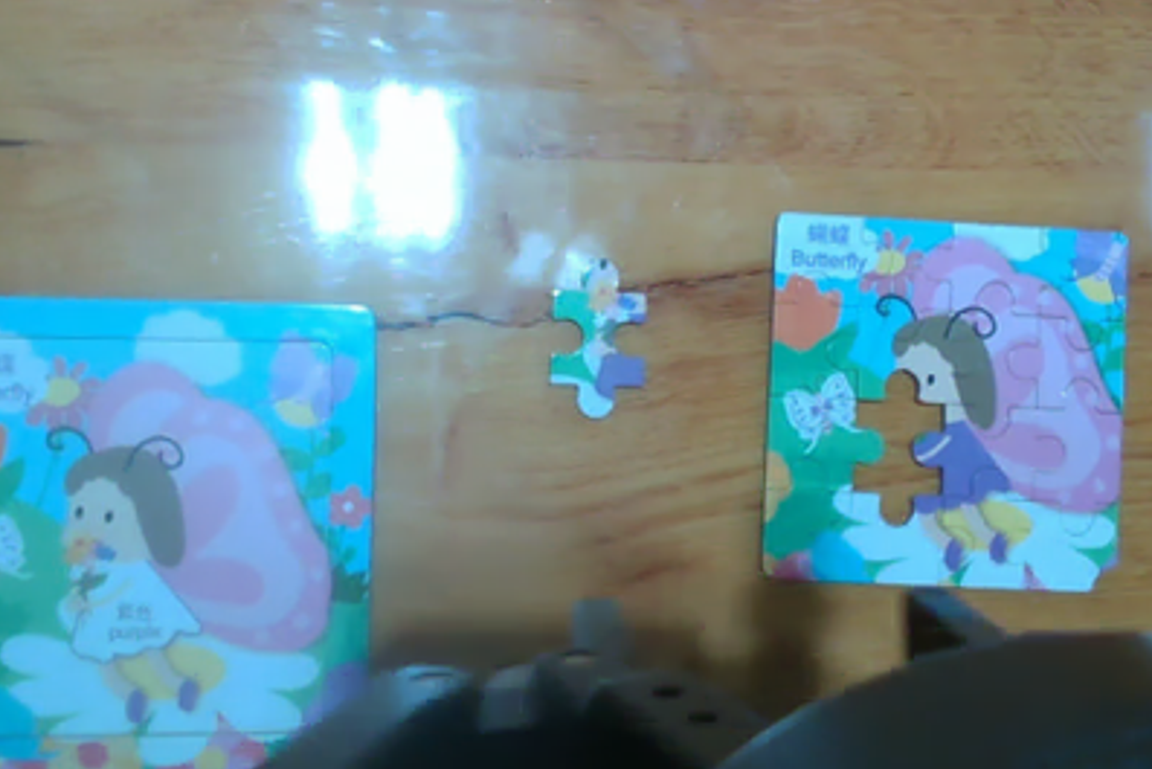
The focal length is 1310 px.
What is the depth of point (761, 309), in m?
0.435
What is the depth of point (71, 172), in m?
0.413
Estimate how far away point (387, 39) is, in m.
0.425
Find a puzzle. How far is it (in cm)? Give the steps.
Location: (593, 306)
Edges: (594, 416), (601, 260)
Apparent span = √((601 − 594)² + (416 − 260)²) = 156 px
Actual span ≈ 5.1 cm
Distance from the camera = focal length × actual span / apparent span = 1310 × 5.1 / 156 = 42.8 cm
